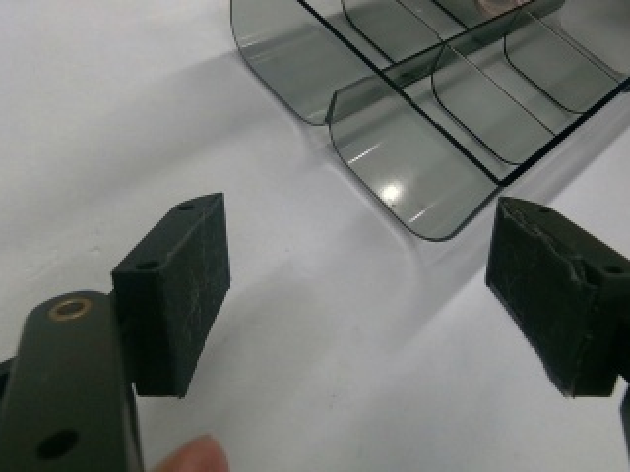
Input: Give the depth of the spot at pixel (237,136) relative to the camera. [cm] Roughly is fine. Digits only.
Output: 16
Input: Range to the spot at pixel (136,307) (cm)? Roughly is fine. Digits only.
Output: 7
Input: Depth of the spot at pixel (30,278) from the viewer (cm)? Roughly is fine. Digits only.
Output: 12
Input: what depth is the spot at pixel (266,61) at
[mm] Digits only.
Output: 180
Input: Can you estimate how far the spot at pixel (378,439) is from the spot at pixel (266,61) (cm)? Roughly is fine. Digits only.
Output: 15
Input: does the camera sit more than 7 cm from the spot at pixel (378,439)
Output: Yep
